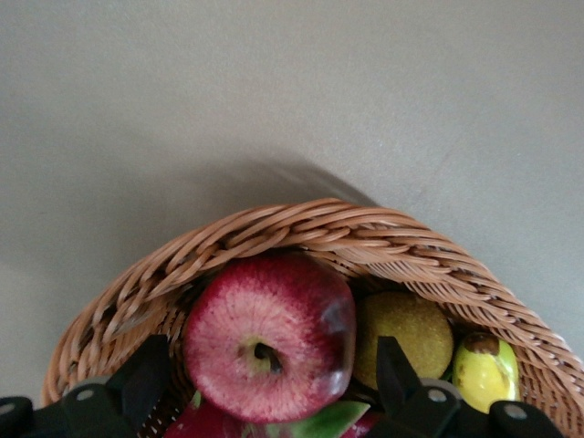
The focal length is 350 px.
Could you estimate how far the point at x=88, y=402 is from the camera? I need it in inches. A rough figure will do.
4
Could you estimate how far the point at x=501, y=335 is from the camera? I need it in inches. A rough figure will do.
8
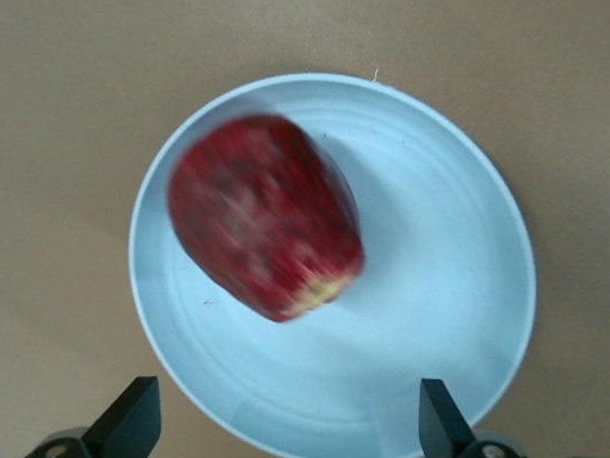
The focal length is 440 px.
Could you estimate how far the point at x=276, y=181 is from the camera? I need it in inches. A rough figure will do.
6
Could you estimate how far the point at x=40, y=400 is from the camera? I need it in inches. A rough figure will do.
12
